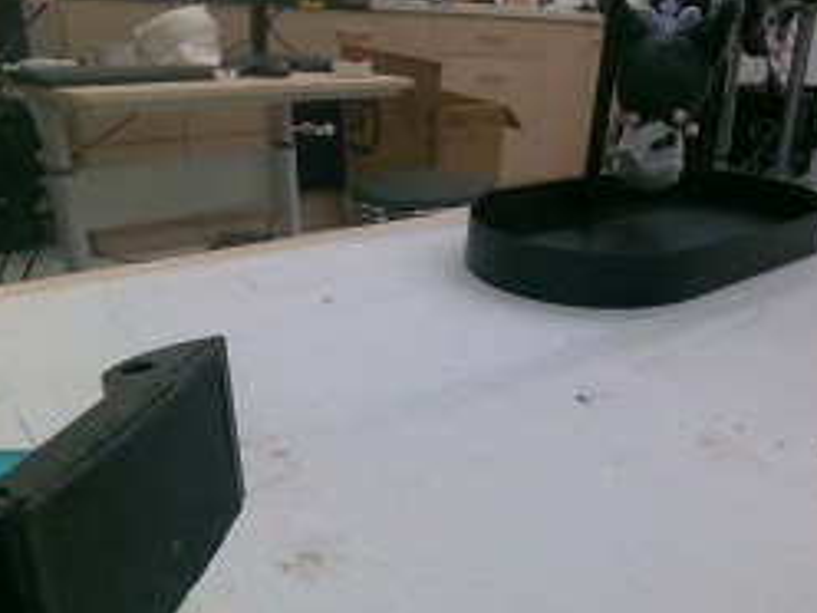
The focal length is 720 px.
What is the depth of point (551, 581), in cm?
18.9
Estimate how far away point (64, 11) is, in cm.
162.7
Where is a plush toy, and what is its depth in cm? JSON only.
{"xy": [673, 47], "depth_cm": 47.1}
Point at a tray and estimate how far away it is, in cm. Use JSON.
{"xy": [538, 255], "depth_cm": 37.0}
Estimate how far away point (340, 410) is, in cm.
26.7
